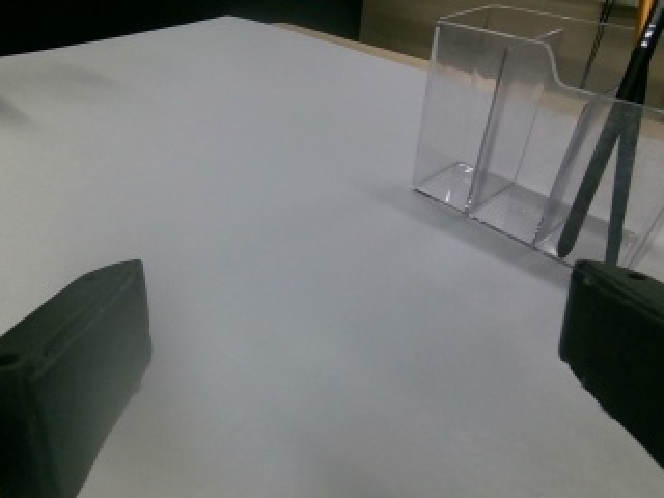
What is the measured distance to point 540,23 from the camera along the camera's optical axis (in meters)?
0.25

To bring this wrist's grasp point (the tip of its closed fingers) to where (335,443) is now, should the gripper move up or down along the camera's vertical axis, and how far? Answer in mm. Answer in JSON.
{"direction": "down", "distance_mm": 61}

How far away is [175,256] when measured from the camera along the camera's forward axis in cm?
23.4

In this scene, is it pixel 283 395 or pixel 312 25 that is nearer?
pixel 283 395

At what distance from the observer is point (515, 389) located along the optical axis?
0.18 m

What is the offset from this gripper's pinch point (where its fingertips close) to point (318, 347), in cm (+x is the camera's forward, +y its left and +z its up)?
(7.6, 1.0, -3.5)

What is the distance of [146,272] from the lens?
0.734 ft

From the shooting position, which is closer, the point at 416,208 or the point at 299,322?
the point at 299,322

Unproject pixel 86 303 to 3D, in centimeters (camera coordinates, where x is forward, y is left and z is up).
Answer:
(6.3, 3.5, -0.8)

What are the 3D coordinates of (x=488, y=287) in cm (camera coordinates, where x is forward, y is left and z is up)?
(22.0, -7.5, -1.9)

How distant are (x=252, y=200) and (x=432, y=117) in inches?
4.60

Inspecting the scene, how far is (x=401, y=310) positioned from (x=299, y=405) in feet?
0.22

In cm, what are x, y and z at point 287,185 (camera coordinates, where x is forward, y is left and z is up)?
(29.1, 2.9, 4.1)

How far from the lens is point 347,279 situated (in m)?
0.22

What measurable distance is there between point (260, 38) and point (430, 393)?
1.734ft

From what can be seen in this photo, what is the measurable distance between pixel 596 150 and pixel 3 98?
0.48 metres

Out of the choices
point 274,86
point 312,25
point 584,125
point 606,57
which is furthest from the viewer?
point 312,25

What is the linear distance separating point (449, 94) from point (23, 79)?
436mm

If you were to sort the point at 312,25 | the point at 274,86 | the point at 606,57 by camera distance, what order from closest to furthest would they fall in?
1. the point at 606,57
2. the point at 274,86
3. the point at 312,25

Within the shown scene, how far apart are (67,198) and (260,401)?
0.20 meters

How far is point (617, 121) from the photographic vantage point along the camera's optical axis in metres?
0.19

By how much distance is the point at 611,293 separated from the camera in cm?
7.8

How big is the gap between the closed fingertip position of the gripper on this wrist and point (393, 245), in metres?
0.14

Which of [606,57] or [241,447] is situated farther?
[606,57]

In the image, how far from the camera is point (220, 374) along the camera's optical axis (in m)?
0.18

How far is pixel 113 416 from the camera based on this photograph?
6.7 centimetres

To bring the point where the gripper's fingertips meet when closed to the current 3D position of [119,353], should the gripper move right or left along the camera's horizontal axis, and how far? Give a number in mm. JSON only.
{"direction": "left", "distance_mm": 37}
